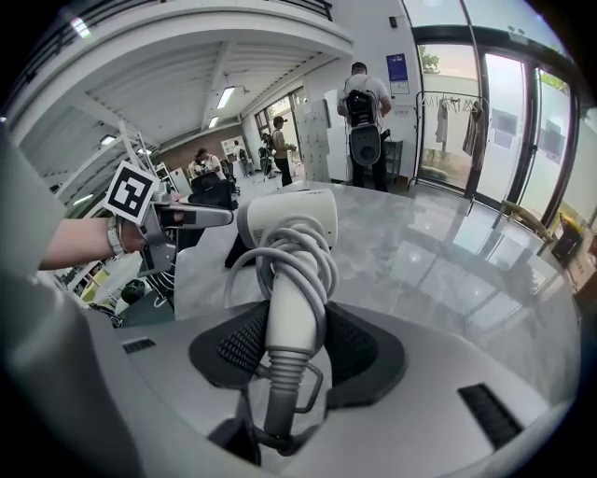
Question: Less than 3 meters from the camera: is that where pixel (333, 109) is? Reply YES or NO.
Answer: YES

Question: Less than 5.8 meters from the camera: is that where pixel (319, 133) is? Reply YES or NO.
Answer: YES

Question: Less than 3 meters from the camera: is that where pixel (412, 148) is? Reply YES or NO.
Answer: YES

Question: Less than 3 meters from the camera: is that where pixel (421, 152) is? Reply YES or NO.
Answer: YES

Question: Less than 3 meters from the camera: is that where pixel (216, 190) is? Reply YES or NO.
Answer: YES

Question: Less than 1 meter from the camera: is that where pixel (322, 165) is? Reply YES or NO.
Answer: NO

